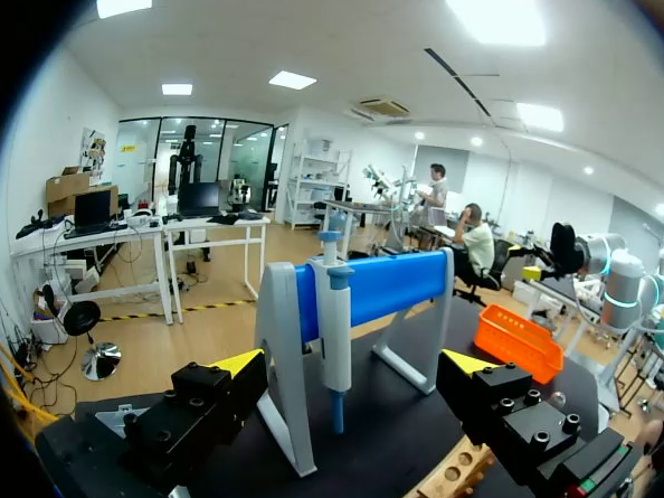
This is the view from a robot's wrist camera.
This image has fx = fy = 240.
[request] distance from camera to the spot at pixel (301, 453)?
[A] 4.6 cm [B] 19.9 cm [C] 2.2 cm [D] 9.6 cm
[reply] [B] 19.9 cm
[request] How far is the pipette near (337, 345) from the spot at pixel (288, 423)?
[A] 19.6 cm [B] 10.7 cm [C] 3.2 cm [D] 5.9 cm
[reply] [B] 10.7 cm
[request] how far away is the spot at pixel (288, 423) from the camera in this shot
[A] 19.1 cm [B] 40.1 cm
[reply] [A] 19.1 cm
